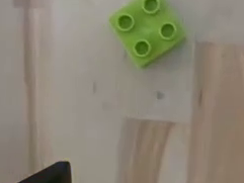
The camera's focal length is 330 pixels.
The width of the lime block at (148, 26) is 3 cm.
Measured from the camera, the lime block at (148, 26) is 17 cm away.
